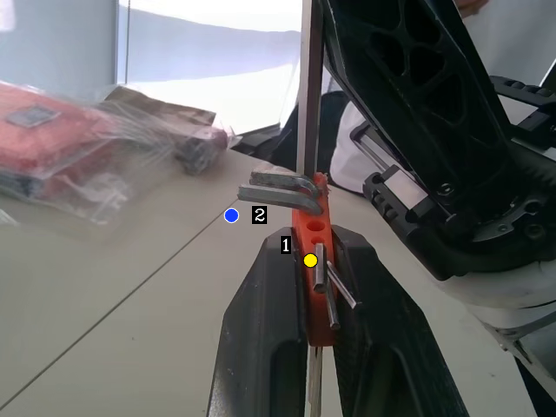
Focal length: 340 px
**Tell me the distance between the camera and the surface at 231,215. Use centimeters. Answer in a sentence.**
The camera is 48.6 centimeters from the surface at 231,215.

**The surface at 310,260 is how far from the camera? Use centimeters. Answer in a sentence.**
It's about 7.9 centimeters away.

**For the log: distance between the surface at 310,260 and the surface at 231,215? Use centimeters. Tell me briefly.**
About 41.4 centimeters apart.

